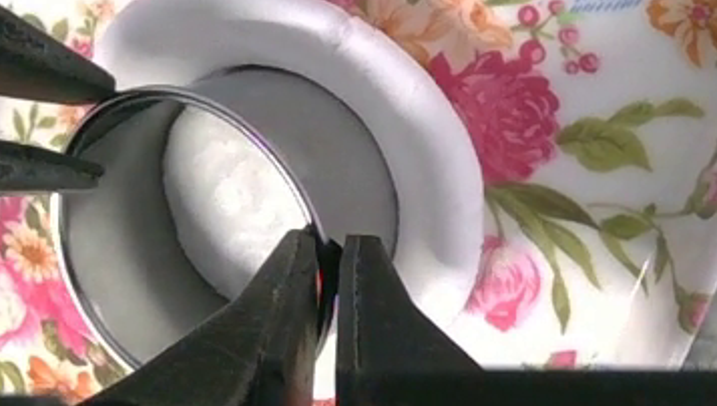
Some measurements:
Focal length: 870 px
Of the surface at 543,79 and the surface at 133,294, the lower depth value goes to the surface at 543,79.
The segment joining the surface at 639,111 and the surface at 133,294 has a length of 11cm.
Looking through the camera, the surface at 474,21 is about 16cm away.
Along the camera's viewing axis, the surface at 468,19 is 16cm out.
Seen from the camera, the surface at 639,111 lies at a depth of 15cm.
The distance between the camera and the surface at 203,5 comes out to 16cm.
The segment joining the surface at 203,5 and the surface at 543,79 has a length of 6cm.
